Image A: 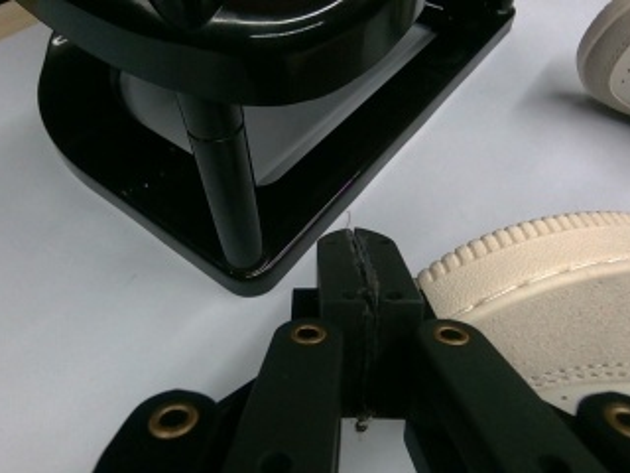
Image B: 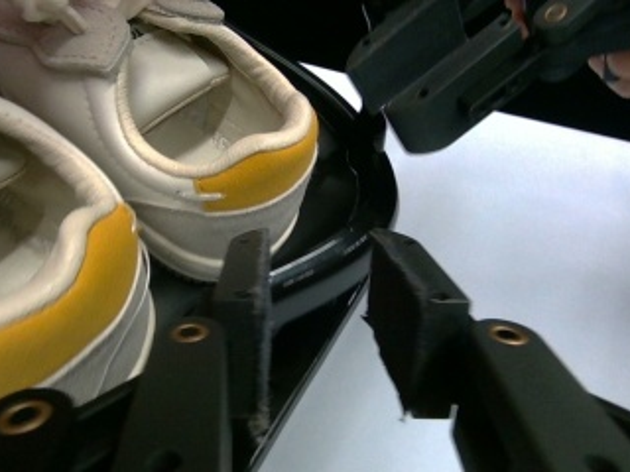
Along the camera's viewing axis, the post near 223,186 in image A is 12.9 centimeters out.
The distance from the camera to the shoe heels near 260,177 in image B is 12.9 centimeters.
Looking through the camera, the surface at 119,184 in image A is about 19.3 centimeters away.
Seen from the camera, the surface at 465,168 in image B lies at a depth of 36.3 centimeters.
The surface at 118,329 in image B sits 8.1 centimeters from the camera.
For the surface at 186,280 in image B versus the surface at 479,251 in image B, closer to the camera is the surface at 186,280 in image B.
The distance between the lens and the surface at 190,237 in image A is 17.4 centimeters.
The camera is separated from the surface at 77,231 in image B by 7.2 centimeters.
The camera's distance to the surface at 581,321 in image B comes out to 26.9 centimeters.
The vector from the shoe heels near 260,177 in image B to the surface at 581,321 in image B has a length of 23.7 centimeters.
